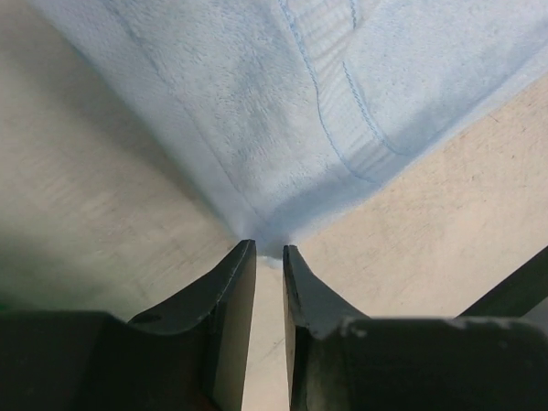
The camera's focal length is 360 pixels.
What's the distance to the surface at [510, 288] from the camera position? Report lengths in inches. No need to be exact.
Estimated at 15 inches.
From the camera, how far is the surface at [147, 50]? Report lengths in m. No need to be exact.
The surface at [147, 50] sits about 0.12 meters away.
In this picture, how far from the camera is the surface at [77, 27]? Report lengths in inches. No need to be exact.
4 inches from the camera.
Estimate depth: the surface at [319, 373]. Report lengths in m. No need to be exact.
Depth: 0.04 meters.
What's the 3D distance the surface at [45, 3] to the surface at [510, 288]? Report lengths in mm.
Best guess: 460 millimeters.
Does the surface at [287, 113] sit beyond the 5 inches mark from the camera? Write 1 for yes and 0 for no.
1
